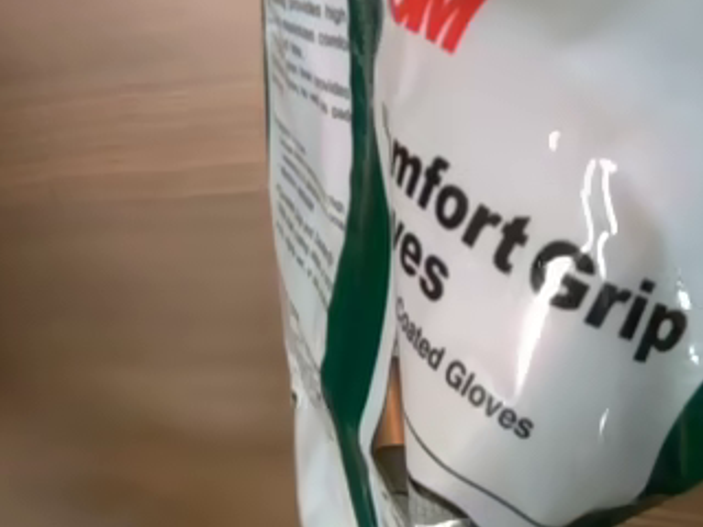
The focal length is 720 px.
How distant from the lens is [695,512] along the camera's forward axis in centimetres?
24.4

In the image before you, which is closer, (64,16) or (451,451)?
(451,451)

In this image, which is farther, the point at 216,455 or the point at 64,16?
the point at 216,455

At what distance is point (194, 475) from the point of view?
0.36m

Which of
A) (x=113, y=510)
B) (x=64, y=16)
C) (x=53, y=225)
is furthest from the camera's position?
(x=113, y=510)

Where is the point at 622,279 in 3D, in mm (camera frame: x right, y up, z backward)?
(23, -1, -59)

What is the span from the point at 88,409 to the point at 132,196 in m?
0.12

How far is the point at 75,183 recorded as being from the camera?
331 millimetres

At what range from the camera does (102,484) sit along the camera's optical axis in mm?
392

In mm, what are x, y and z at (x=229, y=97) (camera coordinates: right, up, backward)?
(-44, 62, -282)

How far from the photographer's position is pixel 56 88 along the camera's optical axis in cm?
31.9

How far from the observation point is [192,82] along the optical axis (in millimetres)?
287

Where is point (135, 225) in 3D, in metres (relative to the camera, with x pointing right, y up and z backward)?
(-0.090, 0.016, -0.323)

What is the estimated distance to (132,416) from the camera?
364mm

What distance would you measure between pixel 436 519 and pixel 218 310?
0.835ft

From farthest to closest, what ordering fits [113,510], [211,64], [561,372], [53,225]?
[113,510] > [53,225] > [211,64] > [561,372]

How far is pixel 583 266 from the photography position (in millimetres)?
59

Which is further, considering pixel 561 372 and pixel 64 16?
pixel 64 16

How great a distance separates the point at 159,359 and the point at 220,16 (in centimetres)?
15.6

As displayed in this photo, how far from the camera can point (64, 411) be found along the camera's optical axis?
1.265 ft

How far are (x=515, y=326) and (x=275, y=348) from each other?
0.832 ft

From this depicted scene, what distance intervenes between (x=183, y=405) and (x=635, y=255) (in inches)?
12.30
